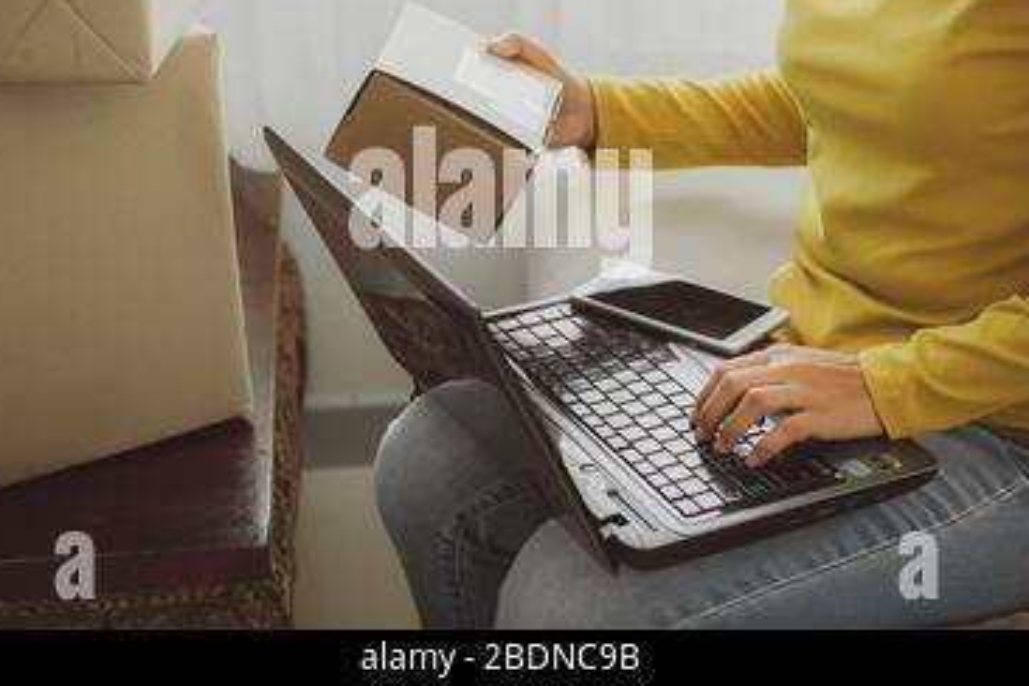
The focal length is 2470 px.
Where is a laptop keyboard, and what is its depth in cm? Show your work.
Position in the image: (645, 411)
Edges: (504, 319), (774, 499)
Size in the image = √((774 − 504)² + (499 − 319)²) = 324 px
Physical size ≈ 20.3 cm
Depth = focal length × physical size / size in the image = 2470 × 20.3 / 324 = 154.8 cm
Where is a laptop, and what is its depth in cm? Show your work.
Position in the image: (597, 406)
Edges: (265, 136), (816, 518)
Size in the image = √((816 − 265)² + (518 − 136)²) = 670 px
Physical size ≈ 40.0 cm
Depth = focal length × physical size / size in the image = 2470 × 40.0 / 670 = 147.5 cm
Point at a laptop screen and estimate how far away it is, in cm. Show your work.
Position in the image: (428, 321)
Edges: (265, 130), (608, 563)
Size in the image = √((608 − 265)² + (563 − 130)²) = 552 px
Physical size ≈ 33.0 cm
Depth = focal length × physical size / size in the image = 2470 × 33.0 / 552 = 147.7 cm
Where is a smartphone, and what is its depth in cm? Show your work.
Position in the image: (687, 313)
Edges: (574, 293), (785, 321)
Size in the image = √((785 − 574)² + (321 − 293)²) = 213 px
Physical size ≈ 14.2 cm
Depth = focal length × physical size / size in the image = 2470 × 14.2 / 213 = 164.7 cm
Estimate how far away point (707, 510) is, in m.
1.436
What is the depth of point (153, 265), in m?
1.570
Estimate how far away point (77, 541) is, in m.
1.546
